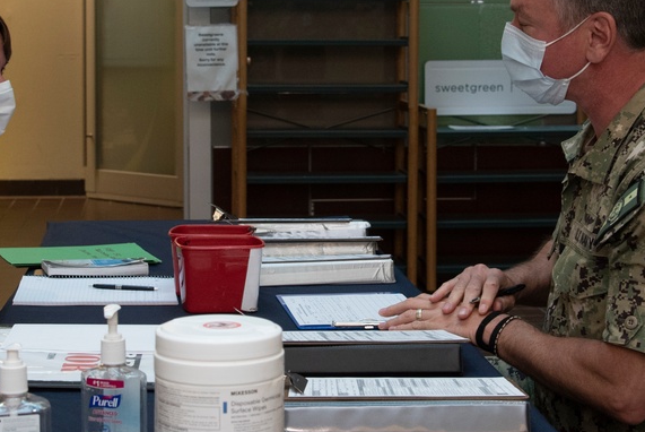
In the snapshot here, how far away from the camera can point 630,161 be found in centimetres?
200

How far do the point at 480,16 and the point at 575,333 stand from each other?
5.49 meters

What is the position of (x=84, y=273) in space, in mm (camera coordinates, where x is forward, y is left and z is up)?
(2870, 561, -134)

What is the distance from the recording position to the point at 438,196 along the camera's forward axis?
7.50 meters

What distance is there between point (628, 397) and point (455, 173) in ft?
18.1

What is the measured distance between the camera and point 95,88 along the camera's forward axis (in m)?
11.0

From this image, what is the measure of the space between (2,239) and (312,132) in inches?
105

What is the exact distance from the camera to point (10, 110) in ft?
8.83

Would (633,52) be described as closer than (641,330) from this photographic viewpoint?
No

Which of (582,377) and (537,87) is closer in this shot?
(582,377)

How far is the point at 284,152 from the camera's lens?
7.34 m

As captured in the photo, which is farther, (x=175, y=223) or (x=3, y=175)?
(x=3, y=175)

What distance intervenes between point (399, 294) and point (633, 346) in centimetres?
89

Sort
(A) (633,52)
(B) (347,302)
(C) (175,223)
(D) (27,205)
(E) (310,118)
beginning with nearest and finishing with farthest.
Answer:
(A) (633,52) < (B) (347,302) < (C) (175,223) < (E) (310,118) < (D) (27,205)

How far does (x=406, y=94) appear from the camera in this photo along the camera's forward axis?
7.28 metres

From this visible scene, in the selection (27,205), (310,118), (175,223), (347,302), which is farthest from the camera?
(27,205)

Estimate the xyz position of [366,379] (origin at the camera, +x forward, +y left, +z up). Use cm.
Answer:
(181, -6, -24)

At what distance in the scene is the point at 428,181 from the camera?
23.0 ft

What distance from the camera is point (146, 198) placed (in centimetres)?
1045

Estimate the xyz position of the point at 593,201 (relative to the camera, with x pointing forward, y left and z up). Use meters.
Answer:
(2.17, -0.47, 0.02)

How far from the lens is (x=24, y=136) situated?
11.1m

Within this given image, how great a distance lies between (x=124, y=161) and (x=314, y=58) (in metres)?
3.81

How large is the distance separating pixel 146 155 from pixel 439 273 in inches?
154
